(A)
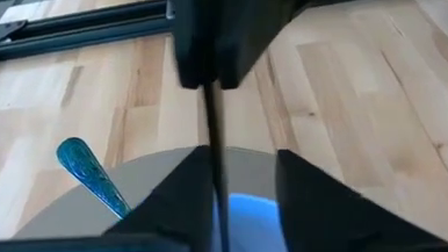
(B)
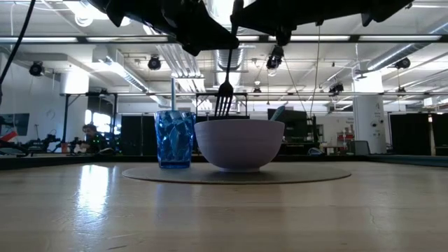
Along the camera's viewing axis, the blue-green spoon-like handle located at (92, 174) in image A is 24.0 centimeters out.
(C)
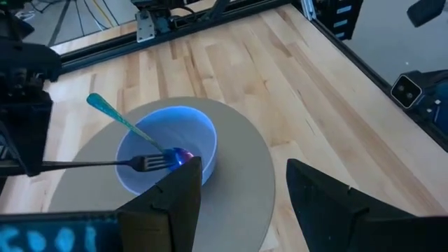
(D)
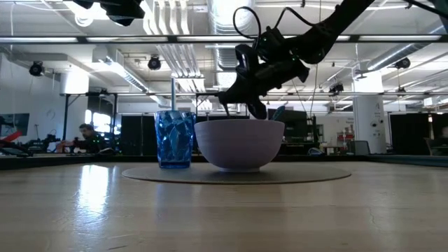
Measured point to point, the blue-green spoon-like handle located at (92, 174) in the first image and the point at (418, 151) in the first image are 28.1 centimeters apart.
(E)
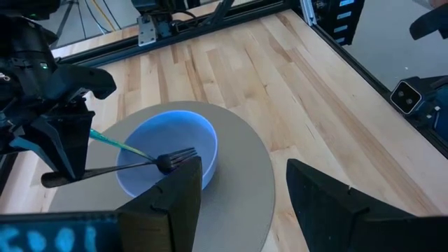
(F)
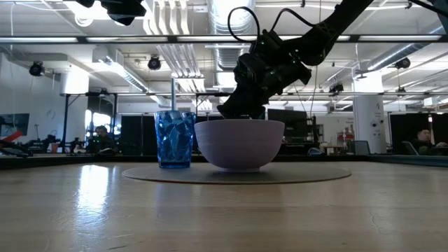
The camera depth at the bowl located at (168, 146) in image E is 38.7 centimeters.
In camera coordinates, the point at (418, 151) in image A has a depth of 34.6 centimeters.
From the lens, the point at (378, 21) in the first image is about 48.4 centimeters away.
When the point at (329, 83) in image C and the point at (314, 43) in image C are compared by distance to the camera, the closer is the point at (329, 83) in image C.
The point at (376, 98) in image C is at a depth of 39.8 centimeters.
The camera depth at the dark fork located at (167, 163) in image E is 35.9 centimeters.
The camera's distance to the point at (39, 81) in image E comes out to 24.2 centimeters.
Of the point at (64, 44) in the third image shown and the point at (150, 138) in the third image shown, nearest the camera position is the point at (150, 138) in the third image shown.
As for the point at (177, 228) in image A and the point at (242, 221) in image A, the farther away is the point at (242, 221) in image A.
